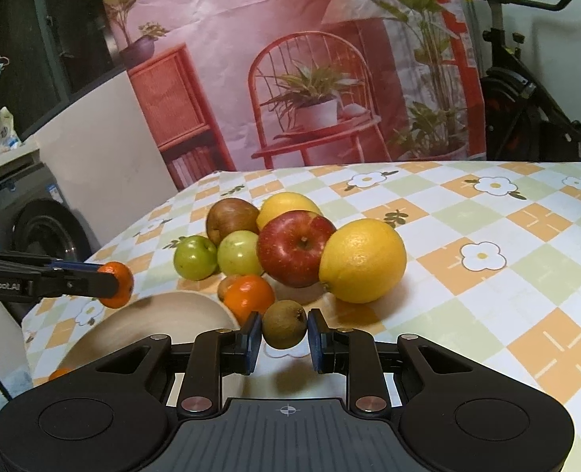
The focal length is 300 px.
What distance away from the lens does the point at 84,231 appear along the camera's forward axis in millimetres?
1216

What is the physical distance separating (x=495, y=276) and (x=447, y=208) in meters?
0.12

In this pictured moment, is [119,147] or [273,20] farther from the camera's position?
[119,147]

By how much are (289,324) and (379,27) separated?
41.16 inches

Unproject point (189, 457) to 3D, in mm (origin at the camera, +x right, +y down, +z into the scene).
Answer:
(-18, 39, 39)

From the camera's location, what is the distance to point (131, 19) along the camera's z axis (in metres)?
0.65

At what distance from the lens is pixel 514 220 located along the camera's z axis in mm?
224

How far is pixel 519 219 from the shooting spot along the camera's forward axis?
0.22 meters

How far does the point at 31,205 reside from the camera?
84.2cm

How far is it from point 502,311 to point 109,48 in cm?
164.0

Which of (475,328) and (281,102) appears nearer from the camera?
(475,328)

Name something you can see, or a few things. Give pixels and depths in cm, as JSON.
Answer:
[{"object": "bowl", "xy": [171, 316], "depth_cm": 23.9}, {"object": "small brown kiwi", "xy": [284, 324], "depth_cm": 13.2}]

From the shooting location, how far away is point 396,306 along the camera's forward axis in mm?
194

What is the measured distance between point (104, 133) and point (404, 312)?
135.3 cm

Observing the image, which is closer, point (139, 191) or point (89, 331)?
point (89, 331)

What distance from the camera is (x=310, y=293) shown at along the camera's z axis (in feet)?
0.77

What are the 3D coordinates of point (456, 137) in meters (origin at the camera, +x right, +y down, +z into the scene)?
(0.664, -0.399, 1.004)

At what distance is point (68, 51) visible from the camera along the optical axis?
0.95m
